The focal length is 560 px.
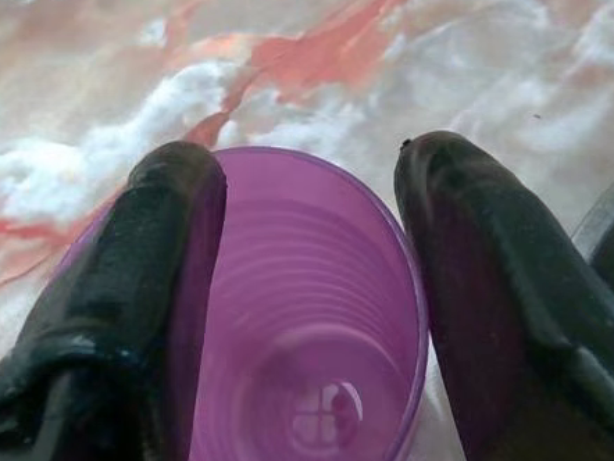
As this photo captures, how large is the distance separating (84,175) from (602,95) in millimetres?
206

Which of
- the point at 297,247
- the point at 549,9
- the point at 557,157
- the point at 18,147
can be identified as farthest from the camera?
the point at 18,147

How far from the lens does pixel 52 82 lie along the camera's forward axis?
0.933 feet

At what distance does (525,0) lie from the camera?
8.83 inches

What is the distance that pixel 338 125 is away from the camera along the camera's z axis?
218 mm

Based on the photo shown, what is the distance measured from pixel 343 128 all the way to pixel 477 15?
2.89 inches

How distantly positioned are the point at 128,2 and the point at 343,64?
14.5 centimetres

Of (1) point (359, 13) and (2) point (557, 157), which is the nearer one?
(2) point (557, 157)

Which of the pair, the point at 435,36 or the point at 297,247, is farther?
the point at 435,36

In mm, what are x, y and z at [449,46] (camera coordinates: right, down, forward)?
(56, -73, 223)

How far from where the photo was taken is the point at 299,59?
24.3 centimetres

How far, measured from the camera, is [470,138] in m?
0.198

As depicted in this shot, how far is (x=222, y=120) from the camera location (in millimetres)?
237

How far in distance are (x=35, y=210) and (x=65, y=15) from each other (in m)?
0.136

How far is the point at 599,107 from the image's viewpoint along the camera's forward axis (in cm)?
19.1

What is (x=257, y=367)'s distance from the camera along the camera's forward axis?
0.165m

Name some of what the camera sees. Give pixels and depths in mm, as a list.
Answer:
- purple plastic cup (302, 345): 166 mm

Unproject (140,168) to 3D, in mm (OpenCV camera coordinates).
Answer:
(-26, -9, 86)
